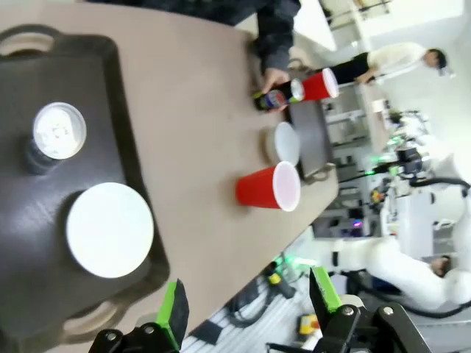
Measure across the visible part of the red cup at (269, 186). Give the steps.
Actual size ≈ 13.5 cm
Edges: (236, 186), (299, 186)
Apparent size = 299 − 236 = 63 px
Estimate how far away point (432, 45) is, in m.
2.751
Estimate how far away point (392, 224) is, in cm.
201.8
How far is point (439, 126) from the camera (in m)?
3.012
